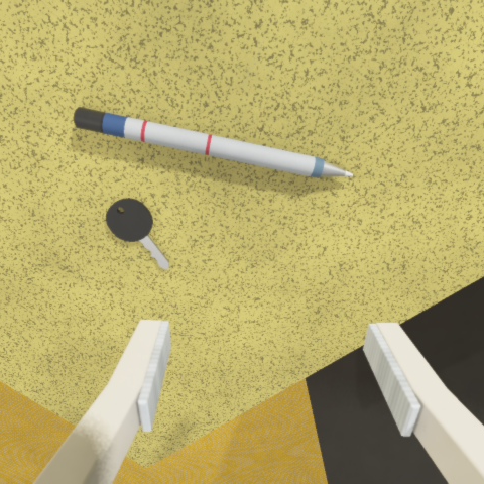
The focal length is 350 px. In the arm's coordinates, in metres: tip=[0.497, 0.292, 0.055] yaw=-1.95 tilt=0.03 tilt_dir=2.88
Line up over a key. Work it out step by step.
Key: at (134, 226)
Going straight down, the gripper lands at: (253, 211)
Error right in the picture ≈ -0.066 m
Error up in the picture ≈ -0.008 m
Picture right, in the arm's axes = (cos(yaw), sin(yaw)) = (cos(-1.95), sin(-1.95)) = (-0.370, -0.929)
Picture up, in the arm's axes = (-sin(yaw), cos(yaw)) = (0.929, -0.370)
Move = error right × picture right + error up × picture up = -0.066 × (-0.370, -0.929) + (-0.008) × (0.929, -0.370) = (0.017, 0.064) m
Target = tip + move = (0.497, 0.292) + (0.017, 0.064) = (0.514, 0.356) m
Distance to move = √(0.017² + 0.064²) = 0.066 m
Lined up to begin with (within 0.02 m)? 0.066 ≥ 0.02, so no
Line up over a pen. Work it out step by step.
Pen: at (204, 143)
Going straight down, the gripper lands at: (253, 211)
Error right in the picture ≈ -0.025 m
Error up in the picture ≈ 0.038 m
Picture right, in the arm's axes = (cos(yaw), sin(yaw)) = (cos(-1.95), sin(-1.95)) = (-0.370, -0.929)
Picture up, in the arm's axes = (-sin(yaw), cos(yaw)) = (0.929, -0.370)
Move = error right × picture right + error up × picture up = -0.025 × (-0.370, -0.929) + 0.038 × (0.929, -0.370) = (0.045, 0.009) m
Target = tip + move = (0.497, 0.292) + (0.045, 0.009) = (0.542, 0.301) m
Distance to move = √(0.045² + 0.009²) = 0.046 m
Lined up to begin with (within 0.02 m)? 0.046 ≥ 0.02, so no
